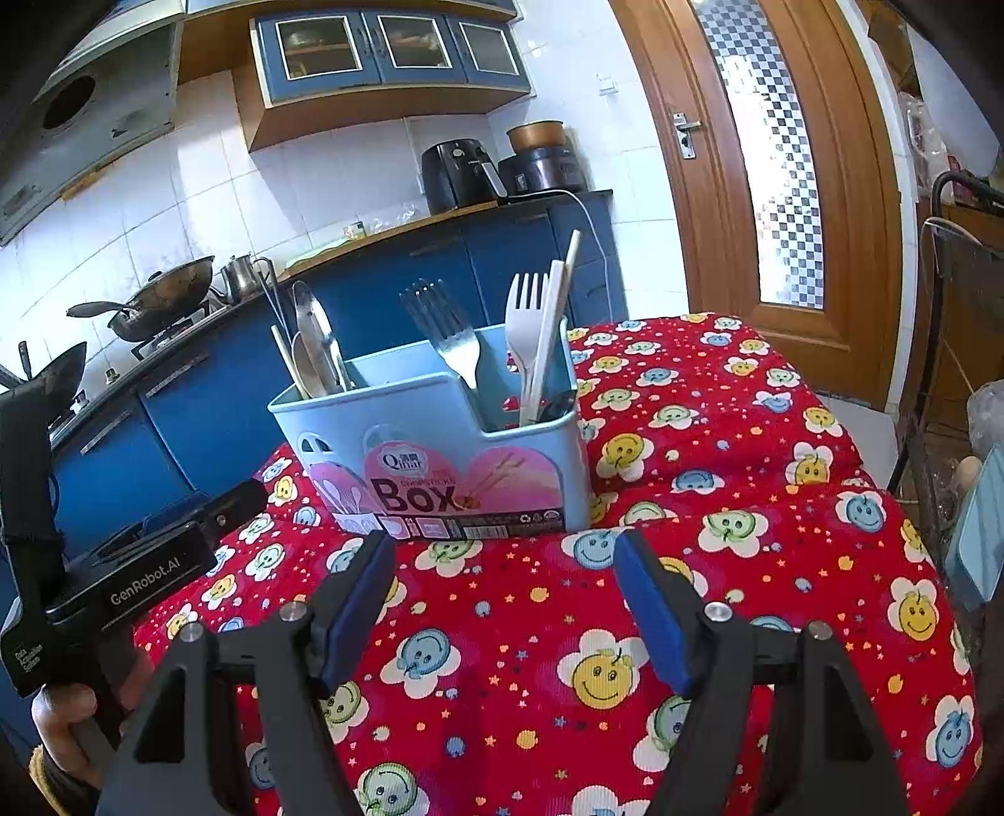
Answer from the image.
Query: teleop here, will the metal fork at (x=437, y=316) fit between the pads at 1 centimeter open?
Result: No.
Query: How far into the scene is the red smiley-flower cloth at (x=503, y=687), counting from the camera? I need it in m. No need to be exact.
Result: The depth is 0.14 meters.
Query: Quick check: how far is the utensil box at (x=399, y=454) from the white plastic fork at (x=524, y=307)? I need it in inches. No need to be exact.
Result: Straight line: 4 inches.
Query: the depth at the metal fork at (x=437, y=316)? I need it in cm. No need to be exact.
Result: It's 22 centimeters away.
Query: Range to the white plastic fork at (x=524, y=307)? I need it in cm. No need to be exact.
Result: 21 centimeters or so.
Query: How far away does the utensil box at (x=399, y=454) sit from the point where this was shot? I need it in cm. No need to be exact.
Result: Looks like 20 centimeters.
